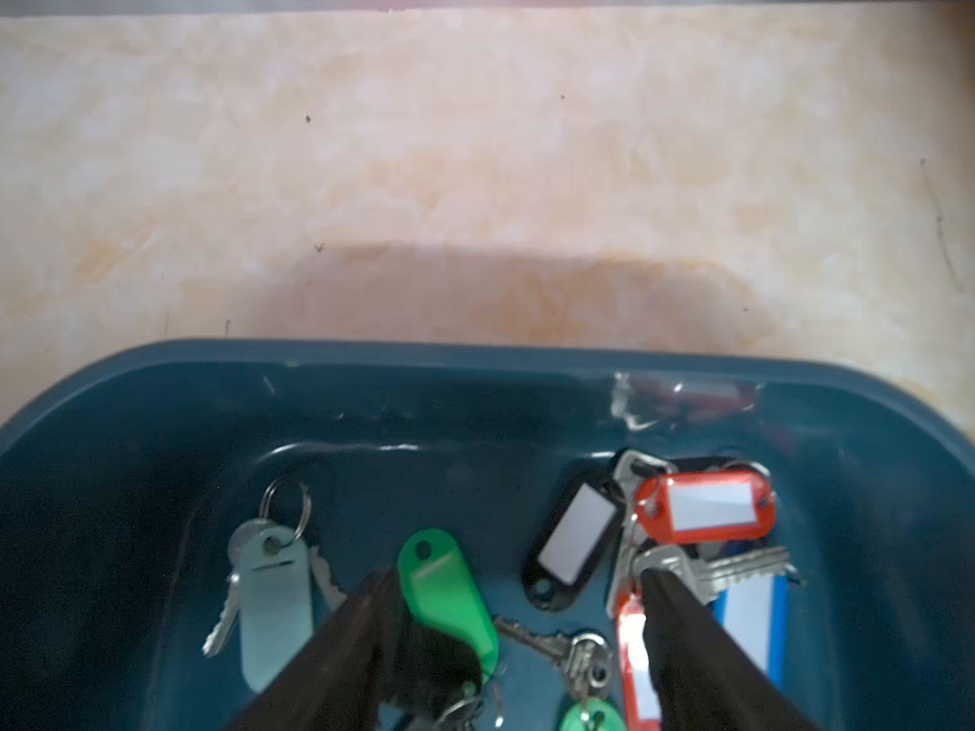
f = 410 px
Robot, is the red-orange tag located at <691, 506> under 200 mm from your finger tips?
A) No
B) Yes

B

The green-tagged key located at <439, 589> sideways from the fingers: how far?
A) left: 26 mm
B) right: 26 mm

A

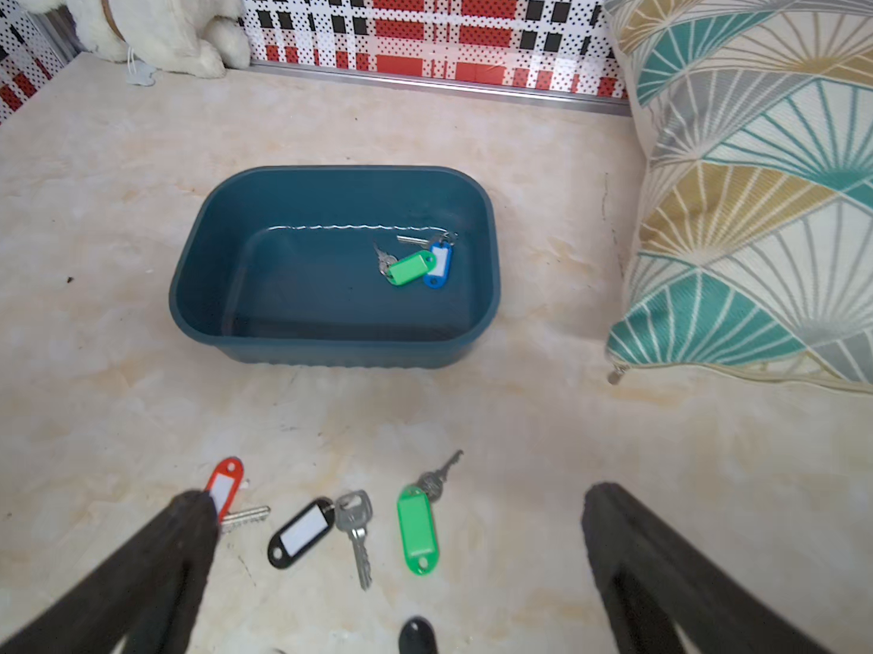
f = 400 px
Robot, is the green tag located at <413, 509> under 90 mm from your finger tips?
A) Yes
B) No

B

